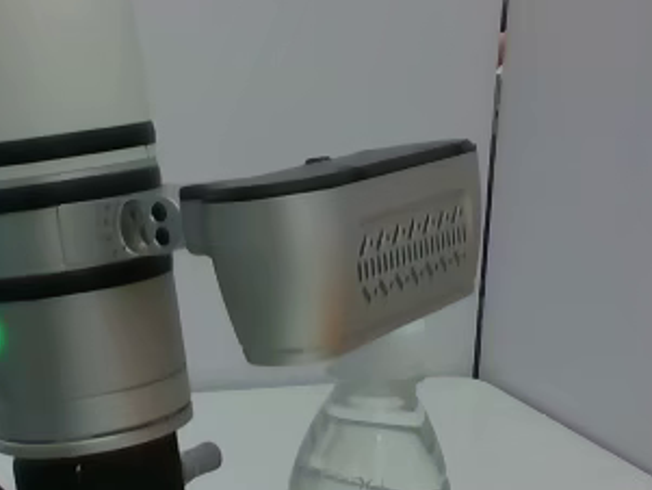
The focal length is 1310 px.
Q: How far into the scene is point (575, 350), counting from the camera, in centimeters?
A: approximately 90.6 centimeters
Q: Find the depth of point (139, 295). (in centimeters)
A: approximately 33.9 centimeters
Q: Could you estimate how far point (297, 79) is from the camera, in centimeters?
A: approximately 92.5 centimeters
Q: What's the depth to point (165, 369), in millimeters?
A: approximately 345 millimeters
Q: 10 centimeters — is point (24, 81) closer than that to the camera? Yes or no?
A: no
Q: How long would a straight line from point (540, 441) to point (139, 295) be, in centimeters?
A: approximately 58.4 centimeters
